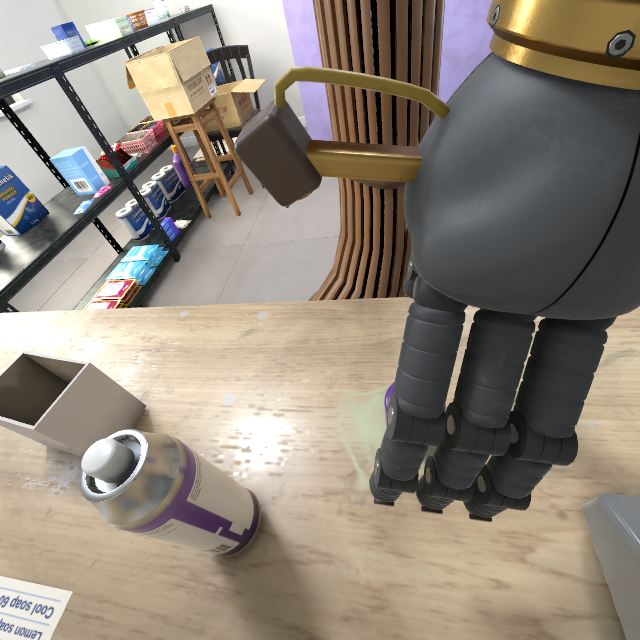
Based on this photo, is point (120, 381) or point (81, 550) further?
point (120, 381)

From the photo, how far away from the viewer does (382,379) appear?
12.22 inches

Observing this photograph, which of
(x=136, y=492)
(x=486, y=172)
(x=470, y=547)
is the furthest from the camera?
(x=470, y=547)

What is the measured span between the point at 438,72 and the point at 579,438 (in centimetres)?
76.1

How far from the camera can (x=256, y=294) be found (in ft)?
5.68

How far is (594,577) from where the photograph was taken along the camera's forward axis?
0.20 meters

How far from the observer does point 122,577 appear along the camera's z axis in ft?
0.80

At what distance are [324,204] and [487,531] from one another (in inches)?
87.62

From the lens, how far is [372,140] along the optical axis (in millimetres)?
737

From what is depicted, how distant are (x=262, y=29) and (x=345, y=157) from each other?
3754 mm

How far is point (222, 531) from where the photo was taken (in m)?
0.20

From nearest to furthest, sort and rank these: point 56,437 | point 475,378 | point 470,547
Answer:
point 475,378 < point 470,547 < point 56,437

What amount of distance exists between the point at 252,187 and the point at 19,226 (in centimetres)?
158.8

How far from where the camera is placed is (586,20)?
0.200 feet

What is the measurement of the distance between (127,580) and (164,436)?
0.533 ft

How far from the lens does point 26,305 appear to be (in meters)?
2.11

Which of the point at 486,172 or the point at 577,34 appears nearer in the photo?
the point at 577,34

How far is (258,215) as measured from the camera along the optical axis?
7.568 feet

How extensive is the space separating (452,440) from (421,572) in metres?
0.15

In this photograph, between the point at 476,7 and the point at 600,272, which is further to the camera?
the point at 476,7

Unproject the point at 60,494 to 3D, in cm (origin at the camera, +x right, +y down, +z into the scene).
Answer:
(-24.1, 16.2, 29.6)

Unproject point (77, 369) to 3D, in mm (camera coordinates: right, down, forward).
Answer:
(-228, 47, 300)

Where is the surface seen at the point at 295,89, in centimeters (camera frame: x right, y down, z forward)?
(-24.1, -227.0, 313.7)
